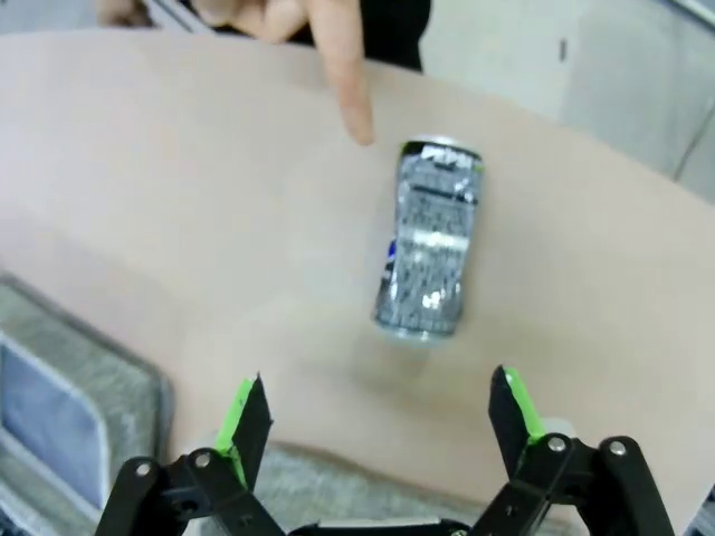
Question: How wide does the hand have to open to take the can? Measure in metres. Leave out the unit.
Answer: 0.042

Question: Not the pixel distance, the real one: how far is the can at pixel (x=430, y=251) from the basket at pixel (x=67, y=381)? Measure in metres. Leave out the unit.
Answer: 0.251

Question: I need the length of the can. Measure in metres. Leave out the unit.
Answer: 0.107

